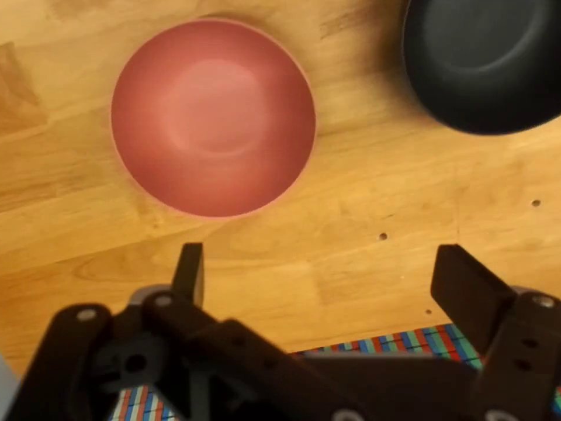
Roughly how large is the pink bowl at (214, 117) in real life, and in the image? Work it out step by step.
True span ≈ 17.3 cm
Edge pixels: (157, 35), (269, 203)
Span in the image = √((269 - 157)² + (203 - 35)²) = 202 px
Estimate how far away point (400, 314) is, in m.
0.539
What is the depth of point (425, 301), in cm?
52.7
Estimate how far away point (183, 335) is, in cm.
9.8
